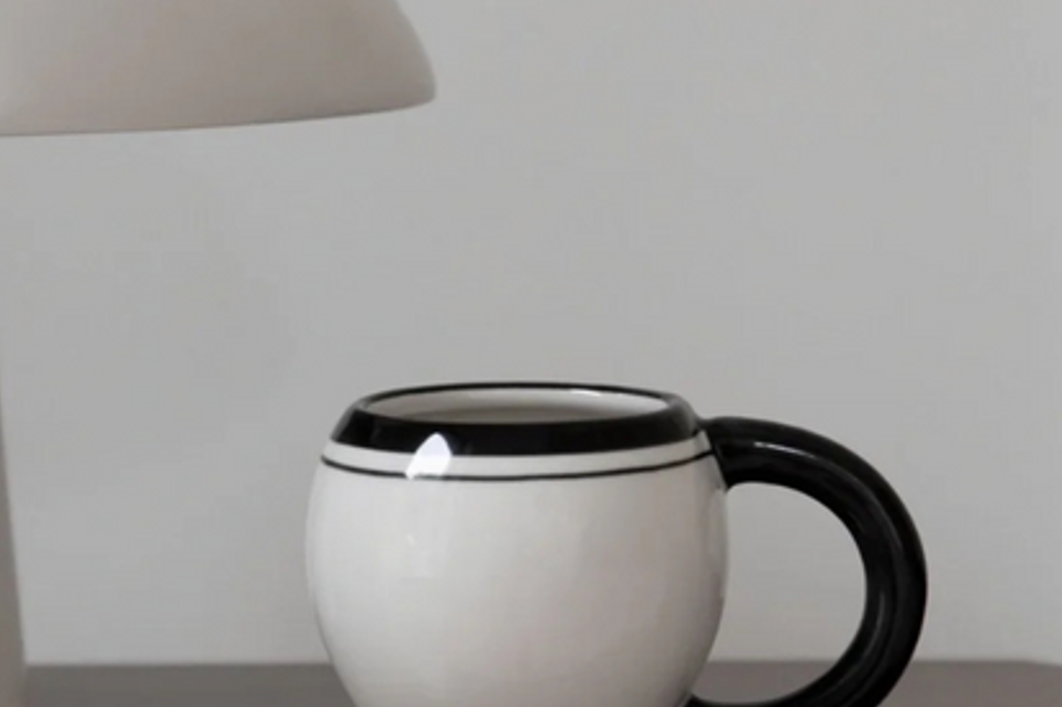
Input: which one closer to camera, the coffee mug at (567, 605) or the spot at pixel (582, 248)?
Output: coffee mug at (567, 605)
Input: which one closer to camera, the spot at pixel (387, 703) or the spot at pixel (597, 237)?
Output: spot at pixel (387, 703)
Input: distance from the black mug rim at (520, 430) to the coffee mug at (567, 605), in centimeters?
Output: 3.7
Input: I need to know if the mug handle at (880, 597) is closer than 200 cm to the camera.
Output: Yes.
